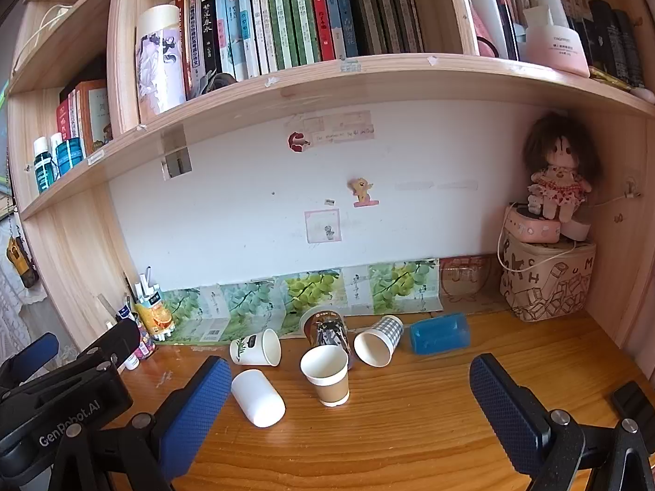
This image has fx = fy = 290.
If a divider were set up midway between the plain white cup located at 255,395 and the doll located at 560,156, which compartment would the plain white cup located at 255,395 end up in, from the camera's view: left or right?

Left

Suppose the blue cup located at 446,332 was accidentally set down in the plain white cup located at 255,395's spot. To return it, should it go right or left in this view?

Right

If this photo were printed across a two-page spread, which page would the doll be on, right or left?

Right

